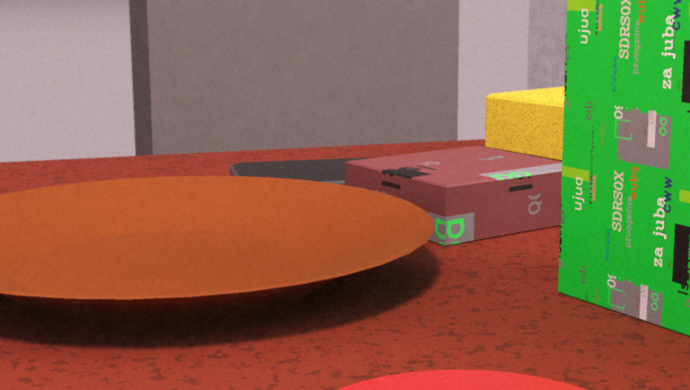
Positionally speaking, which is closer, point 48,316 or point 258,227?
point 48,316

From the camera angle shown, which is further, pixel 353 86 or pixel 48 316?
pixel 353 86

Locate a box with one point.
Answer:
(469, 190)

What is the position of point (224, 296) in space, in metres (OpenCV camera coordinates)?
(-0.038, 0.032, 0.365)

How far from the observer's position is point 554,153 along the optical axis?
2.192 ft

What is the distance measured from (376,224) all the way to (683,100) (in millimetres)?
151

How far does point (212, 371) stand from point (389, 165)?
0.704 feet

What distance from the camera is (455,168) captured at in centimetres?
53.1

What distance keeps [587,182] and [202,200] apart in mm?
198

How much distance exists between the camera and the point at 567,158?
0.413 meters

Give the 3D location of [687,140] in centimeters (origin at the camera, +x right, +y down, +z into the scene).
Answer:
(10.9, -1.7, 36.6)

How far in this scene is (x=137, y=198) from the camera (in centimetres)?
53.1

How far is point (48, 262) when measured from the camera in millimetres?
459

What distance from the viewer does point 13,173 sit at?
2.224 feet

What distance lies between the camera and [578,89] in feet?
1.327

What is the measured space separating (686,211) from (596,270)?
0.047 meters

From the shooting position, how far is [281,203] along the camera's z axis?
0.524m

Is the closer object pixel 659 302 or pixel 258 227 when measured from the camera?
pixel 659 302
